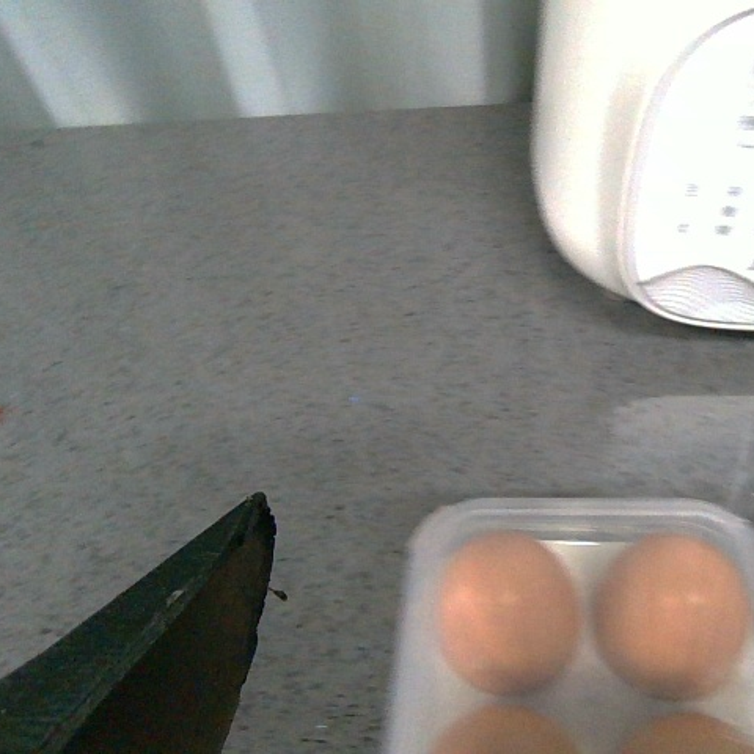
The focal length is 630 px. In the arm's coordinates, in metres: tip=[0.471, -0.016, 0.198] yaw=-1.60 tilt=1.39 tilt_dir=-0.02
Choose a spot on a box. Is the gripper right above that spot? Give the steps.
Box: at (597, 629)
Spot straight below the gripper: (525, 706)
Gap right in the image ≈ 0.020 m
Gap up in the image ≈ 0.022 m
Image right, in the arm's axes = (cos(yaw), sin(yaw)) = (cos(-1.60), sin(-1.60)) = (-0.029, -1.000)
Image up, in the arm's axes = (-sin(yaw), cos(yaw)) = (1.000, -0.029)
Move = gap right * image right + gap up * image up = 0.020 * (-0.029, -1.000) + 0.022 * (1.000, -0.029) = (0.021, -0.021) m
Goal = tip + move = (0.471, -0.016) + (0.021, -0.021) = (0.492, -0.037) m
Length of the move = sqrt(0.021^2 + (-0.021)^2) = 0.030 m
Lined up (within 0.02 m)? 0.030 >= 0.02, so no
